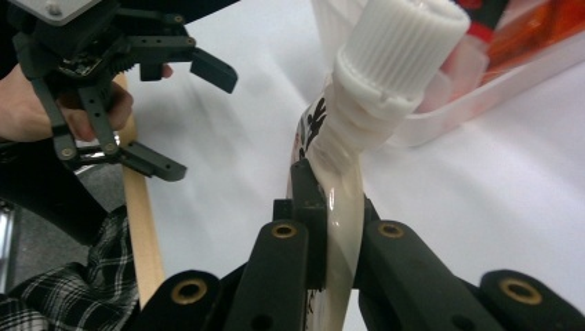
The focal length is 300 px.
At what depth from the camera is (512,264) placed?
7.20 inches

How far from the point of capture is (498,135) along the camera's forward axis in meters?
0.227

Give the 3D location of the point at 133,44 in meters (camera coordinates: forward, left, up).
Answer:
(0.216, 0.115, 0.087)

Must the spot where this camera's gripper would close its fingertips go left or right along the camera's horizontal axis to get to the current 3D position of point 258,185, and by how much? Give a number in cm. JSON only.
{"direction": "left", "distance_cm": 3.6}

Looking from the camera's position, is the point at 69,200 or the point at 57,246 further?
the point at 57,246

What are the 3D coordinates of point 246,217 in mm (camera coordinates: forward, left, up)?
(237, 36, -41)

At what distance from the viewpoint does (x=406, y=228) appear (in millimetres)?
74

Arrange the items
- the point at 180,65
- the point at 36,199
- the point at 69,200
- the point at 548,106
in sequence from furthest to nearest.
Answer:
the point at 69,200 > the point at 36,199 > the point at 180,65 > the point at 548,106

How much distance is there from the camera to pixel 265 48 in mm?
336

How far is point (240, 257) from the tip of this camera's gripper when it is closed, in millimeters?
134

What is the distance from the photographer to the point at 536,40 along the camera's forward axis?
0.639 ft

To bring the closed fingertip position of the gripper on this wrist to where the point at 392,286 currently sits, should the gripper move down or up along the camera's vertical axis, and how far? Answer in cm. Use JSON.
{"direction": "down", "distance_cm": 1.7}

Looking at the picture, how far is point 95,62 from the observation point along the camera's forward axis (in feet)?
0.650

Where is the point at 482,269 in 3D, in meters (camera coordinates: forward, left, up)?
(0.185, -0.118, -0.065)

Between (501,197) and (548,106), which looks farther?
(548,106)

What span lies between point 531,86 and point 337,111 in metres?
0.255

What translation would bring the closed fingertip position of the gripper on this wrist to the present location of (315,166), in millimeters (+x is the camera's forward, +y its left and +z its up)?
(-24, 2, 6)

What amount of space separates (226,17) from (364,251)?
0.390 m

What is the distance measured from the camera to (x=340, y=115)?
0.072 metres

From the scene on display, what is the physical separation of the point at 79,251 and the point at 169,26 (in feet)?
3.632

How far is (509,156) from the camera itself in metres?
0.217

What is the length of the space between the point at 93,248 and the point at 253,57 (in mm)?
315

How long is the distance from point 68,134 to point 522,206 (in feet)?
0.966

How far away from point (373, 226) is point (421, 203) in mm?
157

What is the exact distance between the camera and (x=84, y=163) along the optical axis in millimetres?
186

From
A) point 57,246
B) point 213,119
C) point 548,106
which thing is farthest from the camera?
point 57,246
